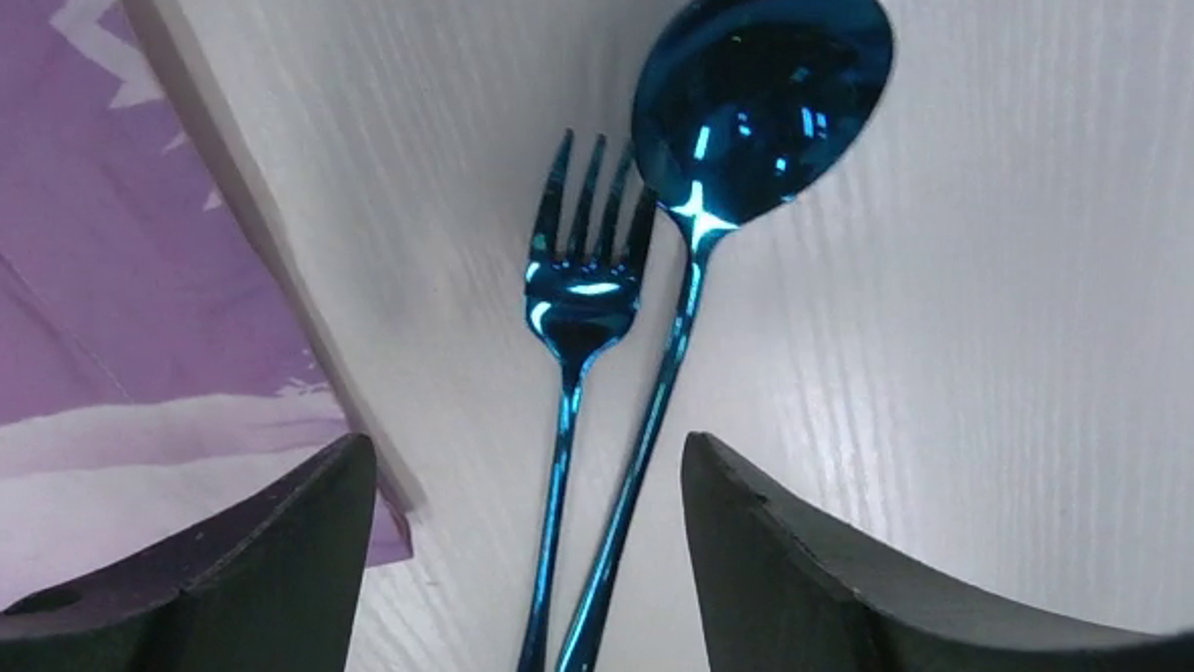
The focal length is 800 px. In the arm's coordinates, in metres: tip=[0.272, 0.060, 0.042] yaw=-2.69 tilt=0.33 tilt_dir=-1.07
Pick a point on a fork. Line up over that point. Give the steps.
Fork: at (579, 298)
Where the gripper would land: (530, 364)
Error right in the image ~ 0.010 m
Error up in the image ~ 0.018 m
Image right, in the arm's axes = (cos(yaw), sin(yaw)) = (cos(-2.69), sin(-2.69)) = (-0.900, -0.436)
Image up, in the arm's axes = (-sin(yaw), cos(yaw)) = (0.436, -0.900)
Move = error right * image right + error up * image up = 0.010 * (-0.900, -0.436) + 0.018 * (0.436, -0.900) = (-0.001, -0.021) m
Goal = tip + move = (0.272, 0.060) + (-0.001, -0.021) = (0.271, 0.039) m
Distance to move = sqrt((-0.001)**2 + (-0.021)**2) = 0.021 m
Lined up before moving (within 0.02 m)? 0.021 >= 0.02, so no
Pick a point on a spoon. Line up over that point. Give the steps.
Spoon: at (763, 79)
Where the gripper would land: (530, 364)
Error right in the image ~ 0.036 m
Error up in the image ~ 0.067 m
Image right, in the arm's axes = (cos(yaw), sin(yaw)) = (cos(-2.69), sin(-2.69)) = (-0.900, -0.436)
Image up, in the arm's axes = (-sin(yaw), cos(yaw)) = (0.436, -0.900)
Move = error right * image right + error up * image up = 0.036 * (-0.900, -0.436) + 0.067 * (0.436, -0.900) = (-0.003, -0.076) m
Goal = tip + move = (0.272, 0.060) + (-0.003, -0.076) = (0.269, -0.016) m
Distance to move = sqrt((-0.003)**2 + (-0.076)**2) = 0.076 m
Lined up before moving (within 0.02 m)? 0.076 >= 0.02, so no
